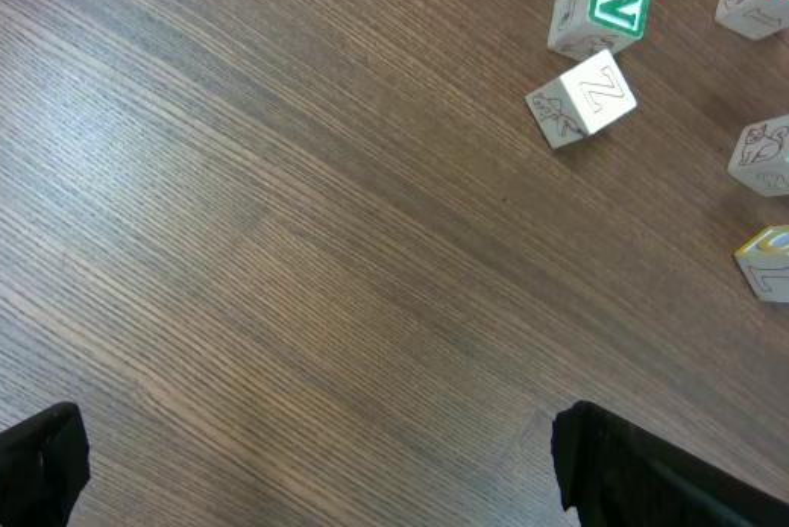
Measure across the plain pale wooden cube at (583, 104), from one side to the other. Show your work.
Physical size ≈ 3.0 cm
Edges: (565, 73), (598, 130)
Size in pixels = √((598 - 565)² + (130 - 73)²) = 66 px
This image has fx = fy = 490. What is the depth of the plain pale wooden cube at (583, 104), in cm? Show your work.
Distance from the camera = focal length × physical size / size in pixels = 490 × 3.0 / 66 = 22.3 cm
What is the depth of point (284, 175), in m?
0.229
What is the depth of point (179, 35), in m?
0.224
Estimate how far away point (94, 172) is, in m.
0.214
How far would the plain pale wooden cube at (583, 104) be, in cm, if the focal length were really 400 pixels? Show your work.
Distance from the camera = focal length × physical size / size in pixels = 400 × 3.0 / 66 = 18.2 cm
